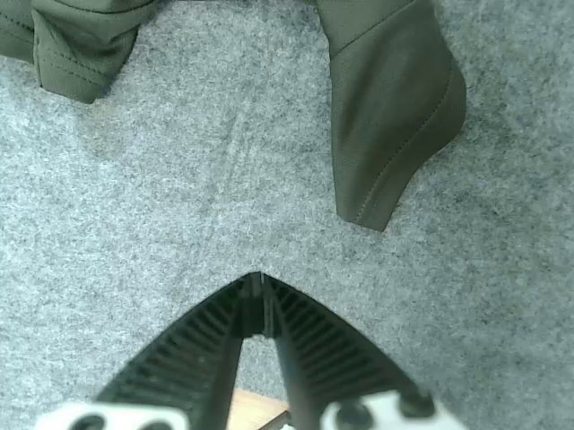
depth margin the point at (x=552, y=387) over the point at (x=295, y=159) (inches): 1.3
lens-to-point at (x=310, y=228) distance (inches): 9.1
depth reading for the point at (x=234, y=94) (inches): 8.5
